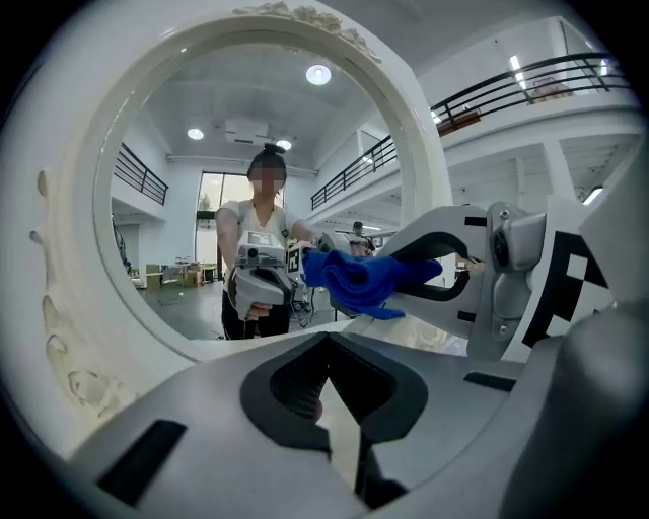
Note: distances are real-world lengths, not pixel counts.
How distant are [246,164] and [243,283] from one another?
6.819m

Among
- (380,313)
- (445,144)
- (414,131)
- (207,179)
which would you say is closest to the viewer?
(380,313)

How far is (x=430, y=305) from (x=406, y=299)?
0.071 feet

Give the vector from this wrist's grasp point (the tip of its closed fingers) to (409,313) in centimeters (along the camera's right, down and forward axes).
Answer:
(6.4, -0.4, 1.0)

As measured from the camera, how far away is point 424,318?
0.108 metres

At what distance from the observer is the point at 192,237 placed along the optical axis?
4562 mm

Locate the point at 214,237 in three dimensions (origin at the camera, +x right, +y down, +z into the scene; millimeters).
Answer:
(-4422, -763, 5210)

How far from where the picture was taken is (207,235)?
5.063m

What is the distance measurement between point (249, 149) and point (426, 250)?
21.402ft

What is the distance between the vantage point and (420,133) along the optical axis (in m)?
0.212

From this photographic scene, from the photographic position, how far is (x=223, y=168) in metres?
4.807

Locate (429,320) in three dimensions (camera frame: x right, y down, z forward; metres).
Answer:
(0.083, 0.052, 0.105)

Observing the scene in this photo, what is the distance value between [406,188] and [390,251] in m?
0.198

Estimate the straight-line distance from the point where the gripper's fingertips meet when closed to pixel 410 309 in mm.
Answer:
65

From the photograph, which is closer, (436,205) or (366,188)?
(436,205)

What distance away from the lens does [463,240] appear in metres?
0.083

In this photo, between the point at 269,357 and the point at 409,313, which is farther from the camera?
the point at 409,313

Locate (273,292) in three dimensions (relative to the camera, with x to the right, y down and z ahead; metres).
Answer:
(-0.078, 0.052, 0.213)

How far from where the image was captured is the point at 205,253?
5089 millimetres

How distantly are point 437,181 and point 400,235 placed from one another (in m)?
0.207

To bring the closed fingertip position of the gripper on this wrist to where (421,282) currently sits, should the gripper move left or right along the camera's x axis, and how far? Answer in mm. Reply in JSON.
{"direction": "right", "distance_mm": 81}

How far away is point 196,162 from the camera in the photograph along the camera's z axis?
13.471ft

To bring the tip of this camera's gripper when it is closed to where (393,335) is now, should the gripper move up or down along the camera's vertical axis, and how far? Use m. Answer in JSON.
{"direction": "down", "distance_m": 0.055}

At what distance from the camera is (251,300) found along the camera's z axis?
23.0 centimetres

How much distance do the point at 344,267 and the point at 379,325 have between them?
128 mm

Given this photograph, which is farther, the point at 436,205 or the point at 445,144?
the point at 445,144

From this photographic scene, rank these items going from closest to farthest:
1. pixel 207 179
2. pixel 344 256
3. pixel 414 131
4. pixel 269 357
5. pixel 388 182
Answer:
pixel 269 357
pixel 344 256
pixel 414 131
pixel 388 182
pixel 207 179
